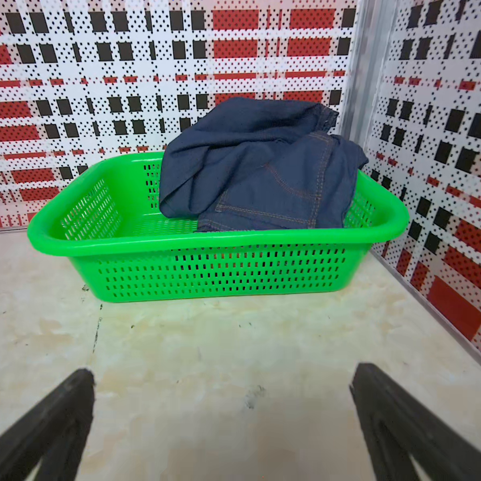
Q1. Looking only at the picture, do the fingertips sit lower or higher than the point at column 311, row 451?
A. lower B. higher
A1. B

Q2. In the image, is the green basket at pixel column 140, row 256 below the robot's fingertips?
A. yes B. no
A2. B

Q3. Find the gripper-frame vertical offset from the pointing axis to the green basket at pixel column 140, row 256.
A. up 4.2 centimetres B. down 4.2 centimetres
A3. B

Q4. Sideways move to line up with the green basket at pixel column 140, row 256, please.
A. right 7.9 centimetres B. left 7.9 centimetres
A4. B

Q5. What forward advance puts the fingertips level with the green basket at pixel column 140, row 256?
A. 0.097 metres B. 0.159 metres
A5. B

